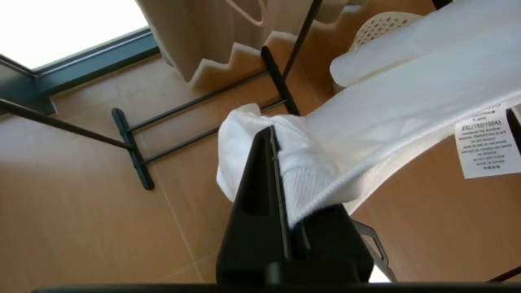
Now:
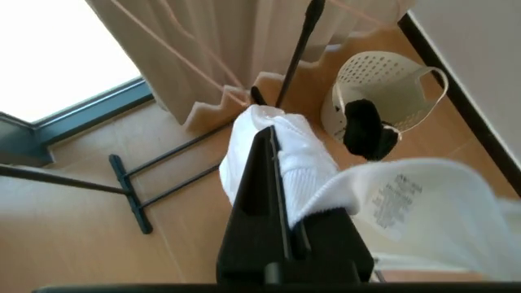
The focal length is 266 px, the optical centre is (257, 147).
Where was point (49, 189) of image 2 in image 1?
[51, 139]
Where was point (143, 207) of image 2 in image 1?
[145, 163]
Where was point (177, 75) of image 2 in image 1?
[185, 24]
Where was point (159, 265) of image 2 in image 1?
[160, 221]
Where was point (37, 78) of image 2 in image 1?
[35, 19]
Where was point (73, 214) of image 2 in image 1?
[76, 166]
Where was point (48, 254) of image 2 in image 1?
[52, 203]
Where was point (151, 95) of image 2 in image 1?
[157, 49]
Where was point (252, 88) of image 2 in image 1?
[263, 48]
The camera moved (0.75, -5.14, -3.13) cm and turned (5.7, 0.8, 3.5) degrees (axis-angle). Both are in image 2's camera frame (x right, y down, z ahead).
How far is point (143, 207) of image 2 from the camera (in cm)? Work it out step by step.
In image 1: (145, 163)
Lens distortion: small
Corrected for the turn = (145, 163) rotated by (-5.7, -0.8, -3.5) degrees = (141, 197)
Shift in y = 197 − 207 = -10 px
Pixels from centre = 197 − 147 = 50 px
Depth = (focal length × move down − pixels from centre × move ahead) ÷ shift = (266 × (-5.14) − 50 × (-3.13)) ÷ (-10) = (-1367.24 − (-156.5)) ÷ (-10) = -1210.74 ÷ (-10) = 121.1 cm
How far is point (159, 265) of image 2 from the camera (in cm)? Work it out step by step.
In image 1: (160, 221)
Lens distortion: small
Corrected for the turn = (160, 221) rotated by (-5.7, -0.8, -3.5) degrees = (158, 257)
Shift in y = 257 − 265 = -8 px, too small to triangulate
Depth ≈ 118.3 cm
